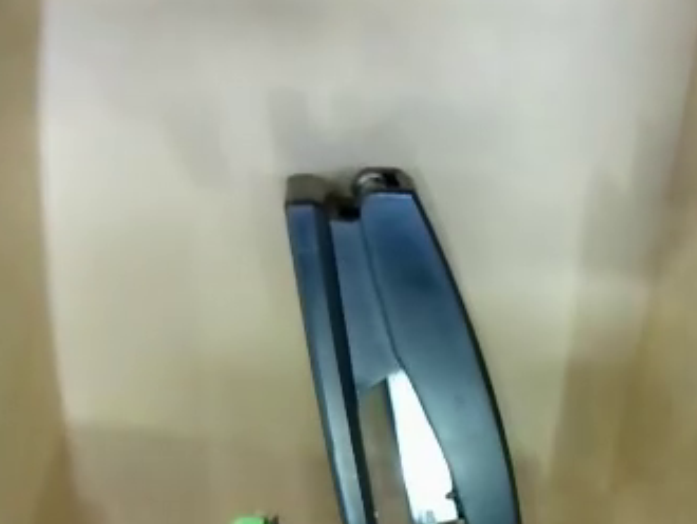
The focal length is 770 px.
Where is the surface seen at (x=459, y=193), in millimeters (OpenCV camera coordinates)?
(31, -19, 213)

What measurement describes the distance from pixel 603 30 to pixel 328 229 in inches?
3.61

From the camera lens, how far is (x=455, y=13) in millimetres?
197

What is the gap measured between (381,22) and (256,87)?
0.123 ft

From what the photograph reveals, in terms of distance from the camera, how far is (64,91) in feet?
0.675

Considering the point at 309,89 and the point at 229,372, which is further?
the point at 229,372

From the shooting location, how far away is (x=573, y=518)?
0.246m

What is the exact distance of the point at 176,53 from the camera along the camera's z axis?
0.202m

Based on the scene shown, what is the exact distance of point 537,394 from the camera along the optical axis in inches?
9.11

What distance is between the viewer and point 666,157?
20.6cm

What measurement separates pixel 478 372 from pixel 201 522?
11.1cm

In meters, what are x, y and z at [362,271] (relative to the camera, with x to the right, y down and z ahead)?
(0.003, 0.002, 0.203)

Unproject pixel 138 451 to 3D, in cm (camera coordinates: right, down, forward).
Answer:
(-7.0, 6.0, 24.0)

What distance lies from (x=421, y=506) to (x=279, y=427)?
1.99 inches

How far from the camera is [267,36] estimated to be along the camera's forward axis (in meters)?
0.201

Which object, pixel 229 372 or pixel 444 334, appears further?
pixel 229 372

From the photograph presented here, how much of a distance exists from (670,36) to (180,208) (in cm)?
14.5

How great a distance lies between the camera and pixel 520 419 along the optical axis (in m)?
0.234

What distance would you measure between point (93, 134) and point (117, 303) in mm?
50

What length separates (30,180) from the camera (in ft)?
0.684

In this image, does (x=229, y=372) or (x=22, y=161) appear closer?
(x=22, y=161)
